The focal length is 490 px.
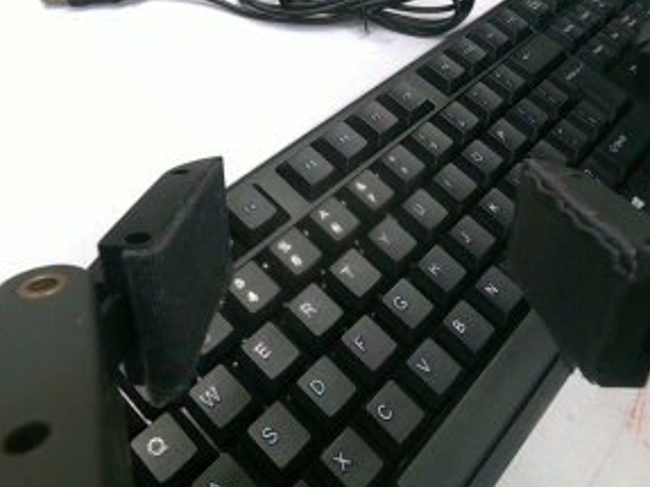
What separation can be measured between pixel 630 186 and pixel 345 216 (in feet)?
0.405

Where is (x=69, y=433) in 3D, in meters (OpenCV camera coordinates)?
(-0.027, 0.020, 0.053)

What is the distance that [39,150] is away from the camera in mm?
195

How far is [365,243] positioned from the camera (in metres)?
0.170

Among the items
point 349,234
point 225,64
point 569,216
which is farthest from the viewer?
point 225,64

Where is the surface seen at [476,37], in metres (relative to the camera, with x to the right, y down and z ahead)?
(0.072, -0.098, 0.230)

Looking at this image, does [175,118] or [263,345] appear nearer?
[263,345]

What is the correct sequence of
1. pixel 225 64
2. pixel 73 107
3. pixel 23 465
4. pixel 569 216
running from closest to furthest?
pixel 23 465
pixel 569 216
pixel 73 107
pixel 225 64

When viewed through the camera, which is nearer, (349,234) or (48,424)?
(48,424)

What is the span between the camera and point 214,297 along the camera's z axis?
0.107m

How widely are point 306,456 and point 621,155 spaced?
0.179 m

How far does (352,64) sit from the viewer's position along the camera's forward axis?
0.799 feet

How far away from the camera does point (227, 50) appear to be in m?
0.237

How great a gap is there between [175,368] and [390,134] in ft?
0.452

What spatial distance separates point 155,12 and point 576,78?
20.7 centimetres

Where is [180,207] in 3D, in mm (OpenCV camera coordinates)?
(-26, -7, 89)

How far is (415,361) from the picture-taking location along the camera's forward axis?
0.495ft

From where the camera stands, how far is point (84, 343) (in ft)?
0.215

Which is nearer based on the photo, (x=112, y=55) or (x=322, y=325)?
(x=322, y=325)

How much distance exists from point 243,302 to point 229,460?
4.5cm

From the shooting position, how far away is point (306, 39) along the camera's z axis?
0.816 ft

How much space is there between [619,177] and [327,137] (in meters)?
0.124

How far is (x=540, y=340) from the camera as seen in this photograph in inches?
6.36
